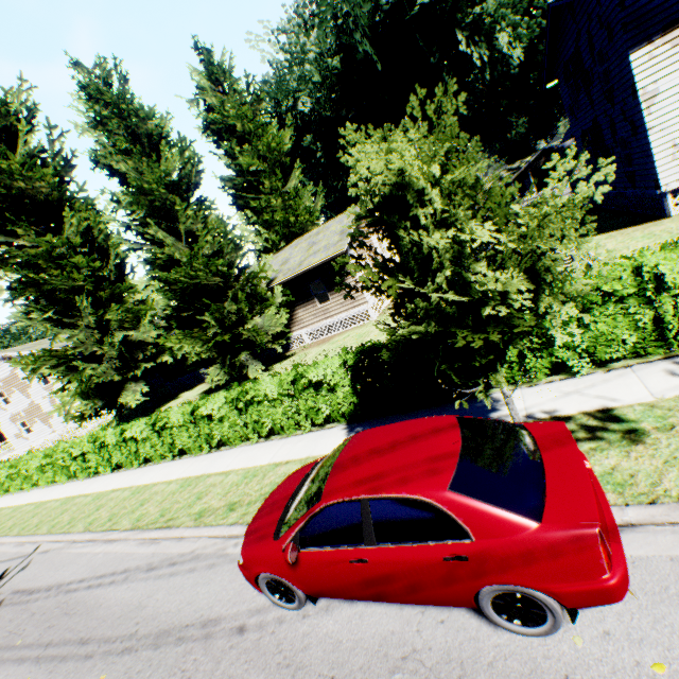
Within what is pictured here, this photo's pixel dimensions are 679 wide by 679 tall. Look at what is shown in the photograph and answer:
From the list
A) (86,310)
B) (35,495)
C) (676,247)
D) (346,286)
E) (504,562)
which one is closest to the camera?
(504,562)

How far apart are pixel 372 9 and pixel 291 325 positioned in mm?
20144

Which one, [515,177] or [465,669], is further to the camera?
[515,177]

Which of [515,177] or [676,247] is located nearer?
[676,247]

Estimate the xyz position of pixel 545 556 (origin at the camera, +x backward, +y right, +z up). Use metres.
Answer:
(-2.91, 1.77, -1.86)

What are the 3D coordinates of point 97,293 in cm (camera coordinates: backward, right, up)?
(-2359, -1685, 321)

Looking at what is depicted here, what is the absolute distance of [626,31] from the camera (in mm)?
11625

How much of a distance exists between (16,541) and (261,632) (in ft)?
44.6

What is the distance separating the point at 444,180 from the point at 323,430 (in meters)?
6.96

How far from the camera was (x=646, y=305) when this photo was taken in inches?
230

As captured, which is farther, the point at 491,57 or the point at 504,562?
the point at 491,57

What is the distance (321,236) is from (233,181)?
8.83m

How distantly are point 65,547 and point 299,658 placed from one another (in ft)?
32.5

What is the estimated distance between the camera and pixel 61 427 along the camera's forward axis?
1328 inches

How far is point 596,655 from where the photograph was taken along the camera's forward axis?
2.95 m

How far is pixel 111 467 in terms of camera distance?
15.2 metres

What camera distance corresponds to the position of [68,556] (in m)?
9.37

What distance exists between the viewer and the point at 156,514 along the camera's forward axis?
9070 millimetres

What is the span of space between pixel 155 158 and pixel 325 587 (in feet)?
64.6

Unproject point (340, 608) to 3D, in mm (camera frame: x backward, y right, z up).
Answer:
(-4406, 7, -3491)

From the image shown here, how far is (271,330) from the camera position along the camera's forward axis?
18.9 m

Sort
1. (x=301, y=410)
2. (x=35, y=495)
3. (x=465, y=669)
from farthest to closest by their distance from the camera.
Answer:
(x=35, y=495) > (x=301, y=410) > (x=465, y=669)

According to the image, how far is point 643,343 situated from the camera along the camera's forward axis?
20.0 ft
